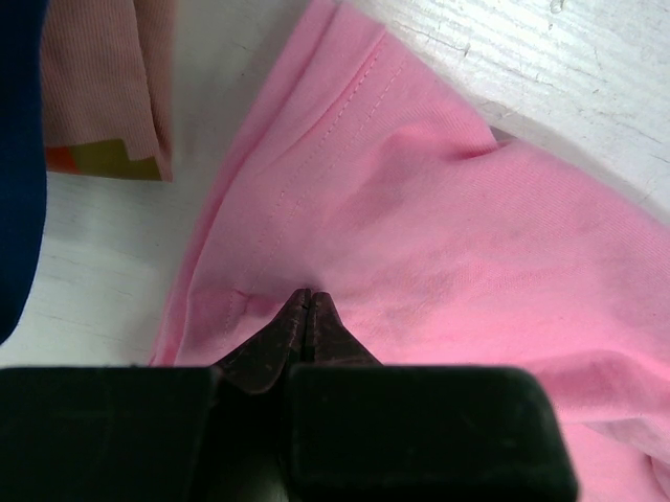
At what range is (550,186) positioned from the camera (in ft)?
0.413

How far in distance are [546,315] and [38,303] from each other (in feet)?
0.655

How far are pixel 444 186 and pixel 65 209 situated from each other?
0.126m

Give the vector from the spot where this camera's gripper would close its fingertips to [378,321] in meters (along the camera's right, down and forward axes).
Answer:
(0.025, 0.009, 0.007)

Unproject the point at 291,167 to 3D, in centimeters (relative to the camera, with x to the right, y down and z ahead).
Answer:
(-1.1, -2.7, 12.6)

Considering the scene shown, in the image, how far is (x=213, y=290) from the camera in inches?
5.86

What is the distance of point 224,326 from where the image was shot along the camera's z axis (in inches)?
6.06

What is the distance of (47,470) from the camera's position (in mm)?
30

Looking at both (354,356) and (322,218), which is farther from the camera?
(322,218)

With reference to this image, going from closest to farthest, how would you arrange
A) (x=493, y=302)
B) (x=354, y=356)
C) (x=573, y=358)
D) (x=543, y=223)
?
(x=354, y=356) < (x=543, y=223) < (x=493, y=302) < (x=573, y=358)

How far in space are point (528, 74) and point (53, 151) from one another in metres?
0.130

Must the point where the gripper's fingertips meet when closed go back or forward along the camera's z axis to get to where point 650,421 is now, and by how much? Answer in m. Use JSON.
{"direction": "forward", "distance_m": 0.028}

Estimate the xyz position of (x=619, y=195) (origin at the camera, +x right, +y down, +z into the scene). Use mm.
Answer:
(92, -19, 128)

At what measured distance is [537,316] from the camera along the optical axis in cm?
15.8

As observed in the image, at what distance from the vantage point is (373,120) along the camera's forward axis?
0.387 ft

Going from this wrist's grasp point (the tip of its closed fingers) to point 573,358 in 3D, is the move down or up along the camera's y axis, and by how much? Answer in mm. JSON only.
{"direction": "down", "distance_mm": 28}

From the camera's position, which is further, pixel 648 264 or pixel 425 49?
pixel 648 264

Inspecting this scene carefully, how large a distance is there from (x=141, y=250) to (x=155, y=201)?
0.022m

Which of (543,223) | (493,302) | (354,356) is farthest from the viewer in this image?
(493,302)

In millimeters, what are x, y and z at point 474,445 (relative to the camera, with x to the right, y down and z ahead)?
(11, 14, 31)

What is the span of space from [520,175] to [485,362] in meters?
0.087

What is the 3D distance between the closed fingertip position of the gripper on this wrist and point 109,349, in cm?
9.4

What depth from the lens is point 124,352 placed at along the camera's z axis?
6.90 inches

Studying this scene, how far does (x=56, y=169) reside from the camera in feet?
0.358

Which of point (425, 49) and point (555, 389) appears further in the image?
point (555, 389)

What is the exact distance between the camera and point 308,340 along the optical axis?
0.099 meters

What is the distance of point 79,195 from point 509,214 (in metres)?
0.141
